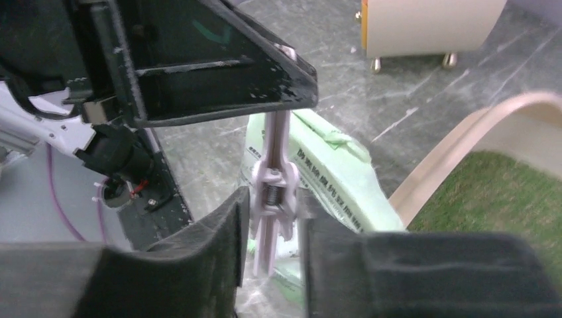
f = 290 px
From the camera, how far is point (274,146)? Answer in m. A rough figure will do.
0.15 m
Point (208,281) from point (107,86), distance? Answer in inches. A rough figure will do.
4 in
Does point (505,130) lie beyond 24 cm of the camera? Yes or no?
yes
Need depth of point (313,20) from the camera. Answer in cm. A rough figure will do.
63 cm
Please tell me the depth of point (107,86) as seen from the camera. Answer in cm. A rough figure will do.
12 cm
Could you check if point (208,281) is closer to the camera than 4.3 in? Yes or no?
yes
